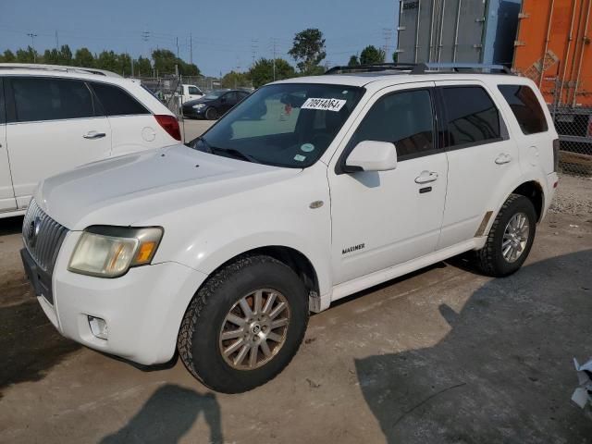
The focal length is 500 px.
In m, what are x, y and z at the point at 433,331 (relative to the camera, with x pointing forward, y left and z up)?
(3.73, -1.02, -0.81)

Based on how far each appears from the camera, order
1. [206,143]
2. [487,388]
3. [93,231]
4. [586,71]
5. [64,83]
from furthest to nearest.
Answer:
[586,71] > [64,83] > [206,143] > [487,388] > [93,231]

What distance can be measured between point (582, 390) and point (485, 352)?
1.37m

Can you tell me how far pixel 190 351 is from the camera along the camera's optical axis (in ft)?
8.77

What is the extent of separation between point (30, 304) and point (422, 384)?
310cm

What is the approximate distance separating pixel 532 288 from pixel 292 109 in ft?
8.86

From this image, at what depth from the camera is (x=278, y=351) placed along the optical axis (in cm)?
303

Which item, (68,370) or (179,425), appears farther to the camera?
(68,370)

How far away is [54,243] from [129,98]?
12.3 ft

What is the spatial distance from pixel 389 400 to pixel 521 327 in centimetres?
149

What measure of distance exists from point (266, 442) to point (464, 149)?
8.70 feet

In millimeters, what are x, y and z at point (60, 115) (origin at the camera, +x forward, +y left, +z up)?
(5543, 2596, 1178)

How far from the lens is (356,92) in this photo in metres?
3.47

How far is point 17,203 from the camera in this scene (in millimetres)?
5328

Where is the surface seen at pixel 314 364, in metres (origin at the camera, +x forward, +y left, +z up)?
(3.27, -0.12, -0.93)

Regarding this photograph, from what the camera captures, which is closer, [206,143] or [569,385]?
[569,385]

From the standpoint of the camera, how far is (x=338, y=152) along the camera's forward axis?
10.5ft

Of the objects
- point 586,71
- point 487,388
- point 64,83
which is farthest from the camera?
point 586,71

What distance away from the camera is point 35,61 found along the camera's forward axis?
2630 inches

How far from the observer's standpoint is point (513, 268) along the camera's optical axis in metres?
4.73

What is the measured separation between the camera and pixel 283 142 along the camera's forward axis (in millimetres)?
3512

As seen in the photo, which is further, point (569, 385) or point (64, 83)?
point (64, 83)

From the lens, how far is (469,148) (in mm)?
4004
